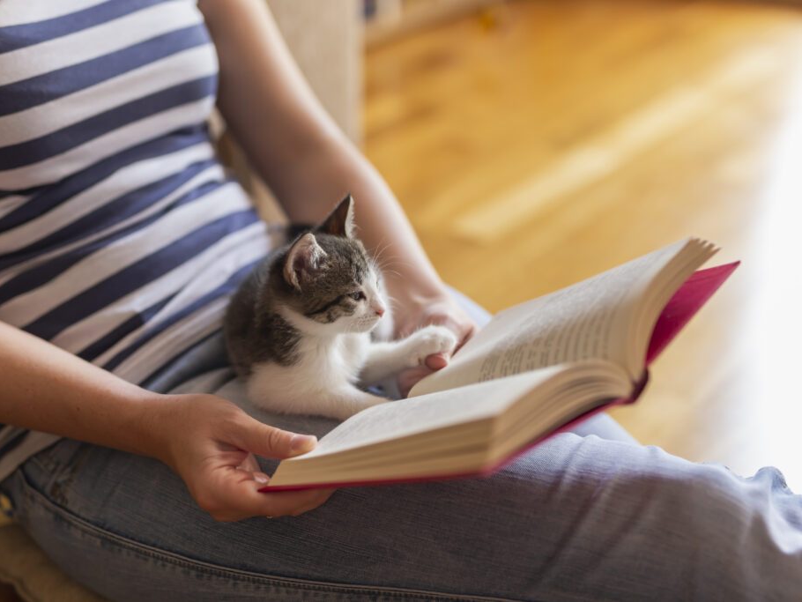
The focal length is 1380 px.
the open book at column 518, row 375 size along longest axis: 270 millimeters.
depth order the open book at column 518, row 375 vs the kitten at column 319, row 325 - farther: The kitten.
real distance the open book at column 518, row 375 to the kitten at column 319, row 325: 178 millimeters.
